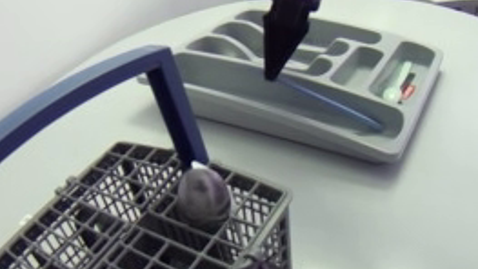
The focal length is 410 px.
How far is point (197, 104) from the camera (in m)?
0.516
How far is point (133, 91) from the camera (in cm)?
62.5
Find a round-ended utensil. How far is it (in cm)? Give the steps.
Position in the image: (200, 195)
Opposite edges: (178, 180), (229, 215)
Apparent span = sqrt((229 - 178)^2 + (215 - 180)^2) = 62 px
Real span ≈ 3.4 cm
Distance from the camera = focal length * real span / apparent span = 410 * 3.4 / 62 = 22.5 cm
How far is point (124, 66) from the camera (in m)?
0.198
